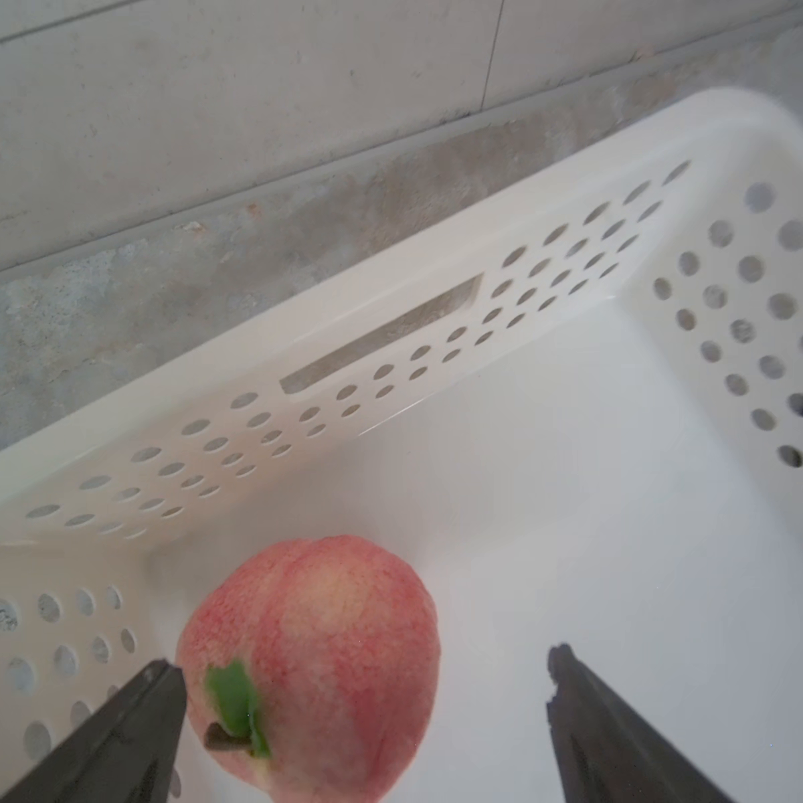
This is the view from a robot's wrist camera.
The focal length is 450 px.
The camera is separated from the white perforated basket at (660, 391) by 17.6 cm.
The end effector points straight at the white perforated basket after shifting 11.4 cm to the right and 1.7 cm up.
